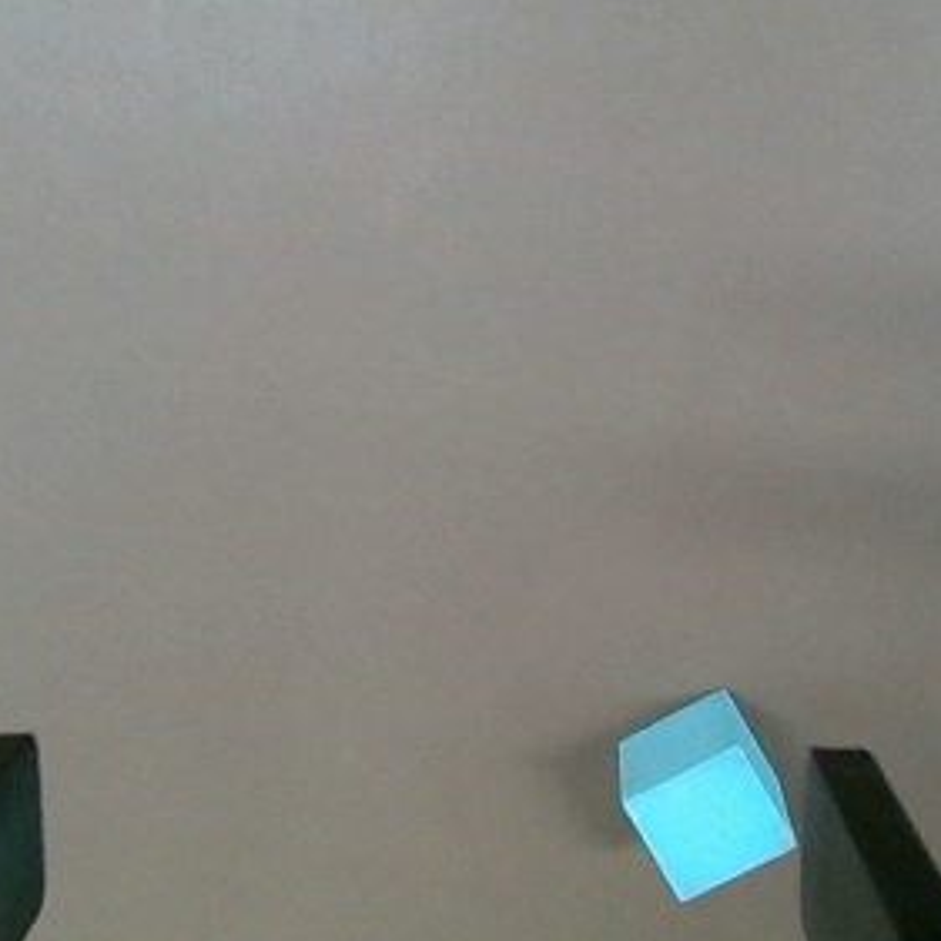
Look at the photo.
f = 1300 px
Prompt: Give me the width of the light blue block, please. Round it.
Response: Approx. 3in.

